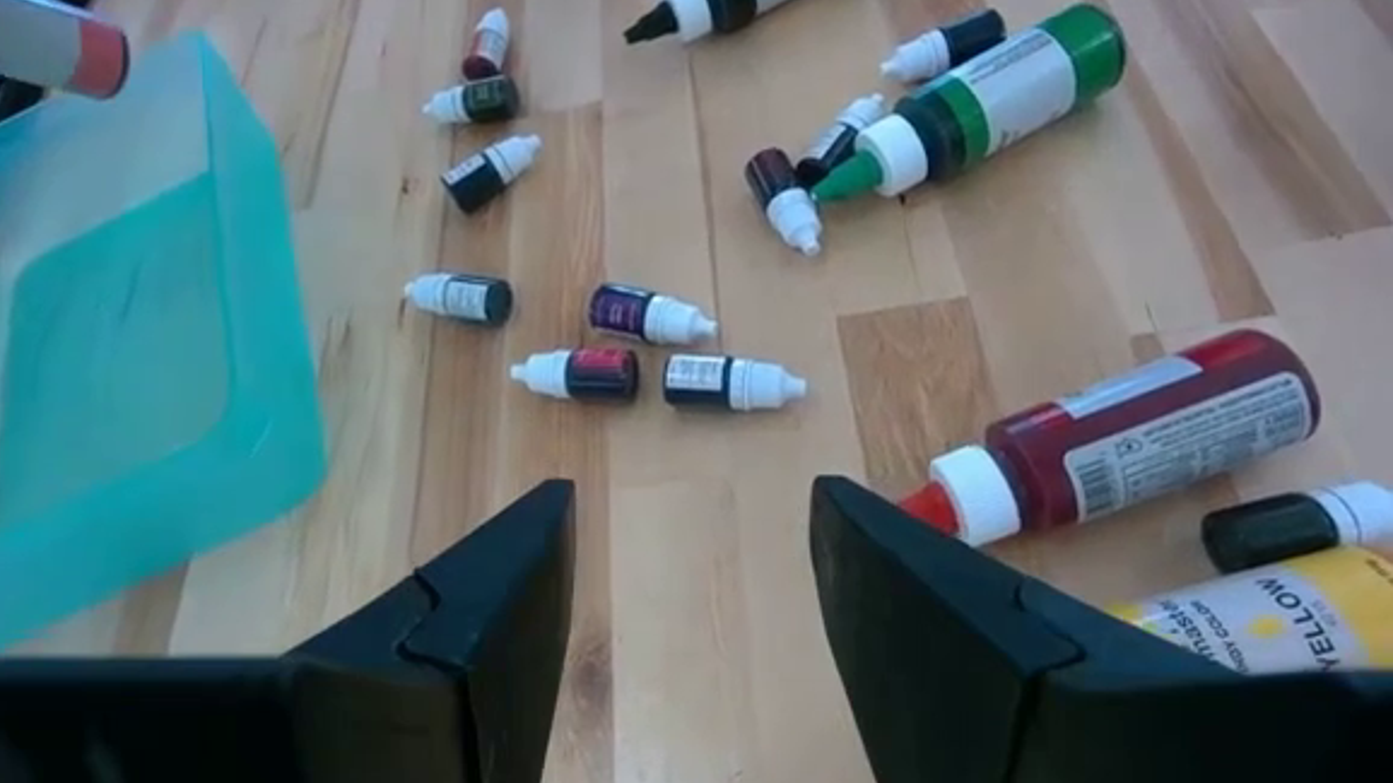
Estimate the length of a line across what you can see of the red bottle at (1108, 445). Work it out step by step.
Actual size: about 3.3 cm
Edge pixels: (1087, 389), (1130, 501)
Apparent size = sqrt((1130 - 1087)^2 + (501 - 389)^2) = 120 px
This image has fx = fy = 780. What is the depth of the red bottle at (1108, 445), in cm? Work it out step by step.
Distance = focal length * actual size / apparent size = 780 * 3.3 / 120 = 21.4 cm
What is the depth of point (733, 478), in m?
0.268
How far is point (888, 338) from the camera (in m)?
0.278
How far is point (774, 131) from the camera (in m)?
0.340
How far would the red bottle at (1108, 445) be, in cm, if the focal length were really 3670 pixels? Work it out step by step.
Distance = focal length * actual size / apparent size = 3670 * 3.3 / 120 = 100.9 cm
